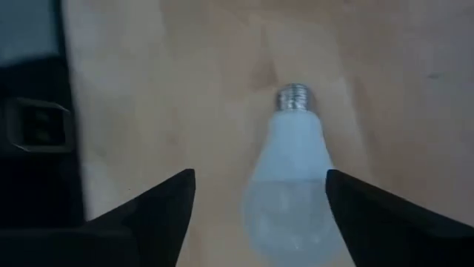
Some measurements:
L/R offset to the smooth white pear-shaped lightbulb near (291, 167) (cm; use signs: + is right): +2.2
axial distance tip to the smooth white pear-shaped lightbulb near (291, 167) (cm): 3.8
